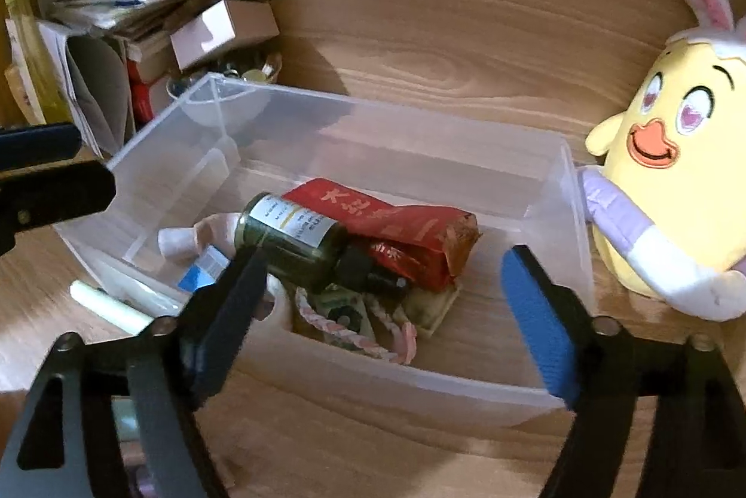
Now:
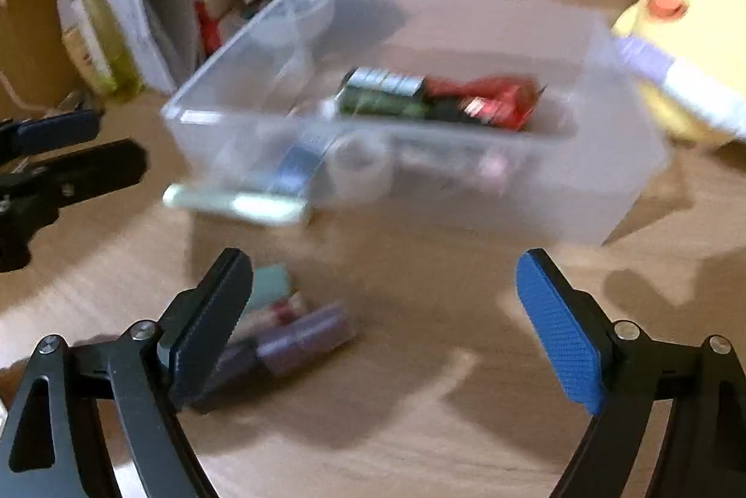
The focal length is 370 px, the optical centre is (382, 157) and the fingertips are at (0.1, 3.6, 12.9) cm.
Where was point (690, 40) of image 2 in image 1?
[671, 198]
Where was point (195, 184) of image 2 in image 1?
[95, 287]
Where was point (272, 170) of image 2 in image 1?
[172, 287]
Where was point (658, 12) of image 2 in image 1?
[641, 151]
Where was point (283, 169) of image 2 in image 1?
[181, 289]
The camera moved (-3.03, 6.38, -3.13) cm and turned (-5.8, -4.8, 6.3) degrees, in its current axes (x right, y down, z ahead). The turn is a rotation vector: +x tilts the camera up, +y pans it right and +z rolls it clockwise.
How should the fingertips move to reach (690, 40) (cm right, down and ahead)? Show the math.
Same point in image 1: (671, 198)
Lens distortion: too large to triangulate
Depth by eye ≈ 16.6 cm
Right of the camera ≈ 19.8 cm
Down from the camera ≈ -7.5 cm
From the fingertips = (right, down, depth) - fingertips = (19.8, -7.5, 16.6) - (0.1, 3.6, 12.9) = (19.7, -11.1, 3.7) cm
Between the fingers? no
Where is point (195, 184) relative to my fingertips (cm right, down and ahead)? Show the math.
Same point in image 1: (95, 287)
Lens distortion: too large to triangulate
Depth by eye ≈ 24.5 cm
Right of the camera ≈ -13.6 cm
Down from the camera ≈ 2.0 cm
From the fingertips = (right, down, depth) - fingertips = (-13.6, 2.0, 24.5) - (0.1, 3.6, 12.9) = (-13.7, -1.6, 11.6) cm
Between the fingers? no
